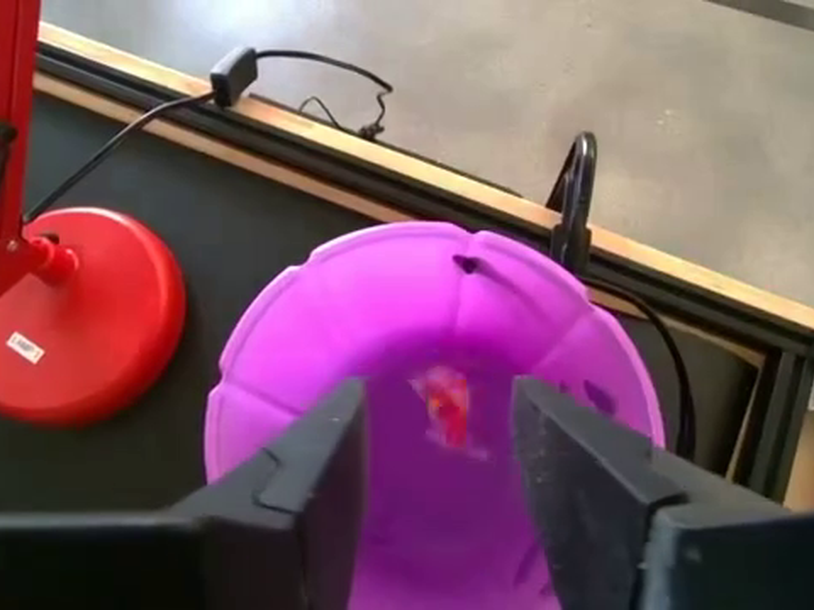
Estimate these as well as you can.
(1) wrist cam: the red candy above or below the jaws' center line, how far
Solution: down by 0.121 meters
(2) How far from the tips of my gripper is the purple basket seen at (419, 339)?
Solution: 0.228 meters
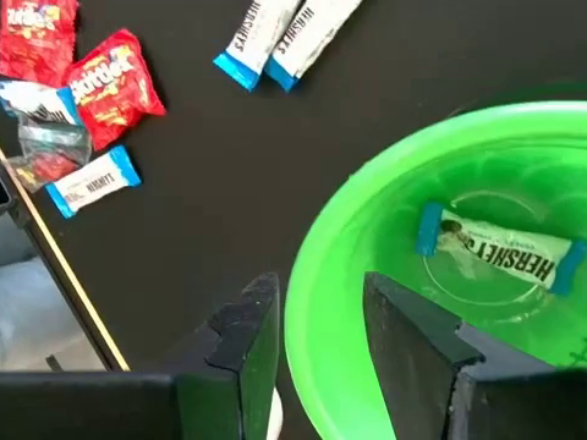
(3) How far from the tips of my gripper is the blue-and-white candy seen at (502, 249)?
Solution: 0.167 meters
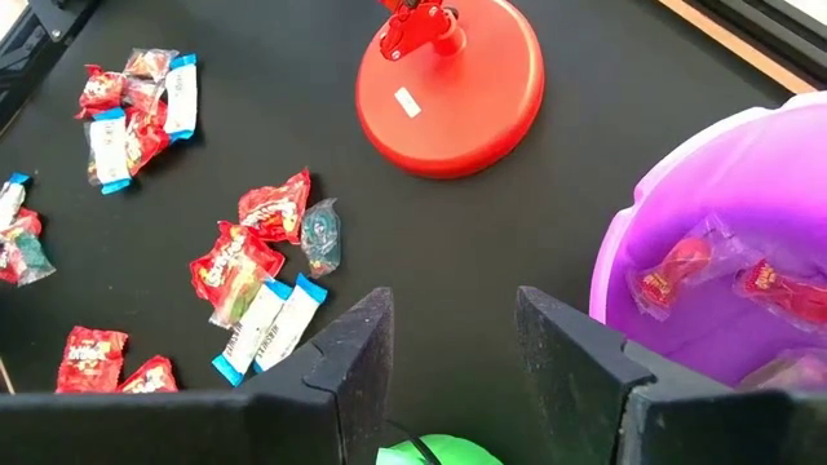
(4) How far from the tips of my gripper is the purple basket seen at (724, 258)?
Solution: 0.227 meters
